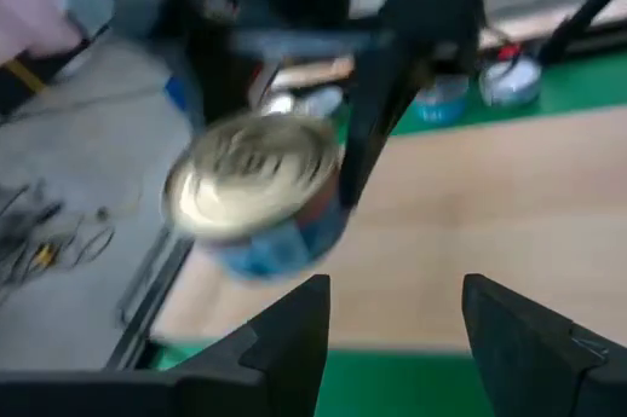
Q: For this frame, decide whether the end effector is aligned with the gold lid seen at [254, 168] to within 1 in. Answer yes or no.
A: No
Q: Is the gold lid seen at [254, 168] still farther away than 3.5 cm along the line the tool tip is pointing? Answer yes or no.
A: Yes
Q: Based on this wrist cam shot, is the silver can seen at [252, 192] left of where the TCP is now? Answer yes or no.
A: Yes
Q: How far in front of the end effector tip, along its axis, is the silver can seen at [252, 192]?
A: Roughly 68 mm.
